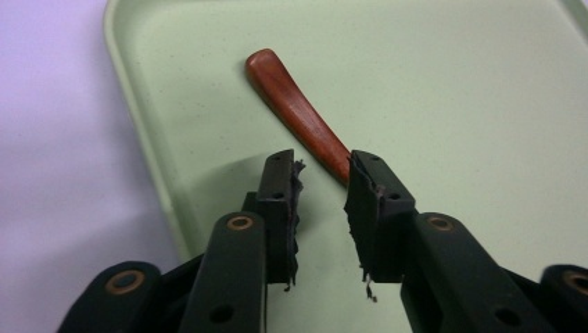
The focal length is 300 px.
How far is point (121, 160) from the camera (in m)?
0.105
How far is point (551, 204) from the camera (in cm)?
18.0
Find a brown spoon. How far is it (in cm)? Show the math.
Location: (271, 79)
Edges: (289, 127), (313, 108)
Span in pixels = √((313 - 289)² + (127 - 108)²) = 31 px
Physical span ≈ 1.3 cm
Distance = focal length · physical span / span in pixels = 300 · 1.3 / 31 = 12.6 cm
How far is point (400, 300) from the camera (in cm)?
12.2
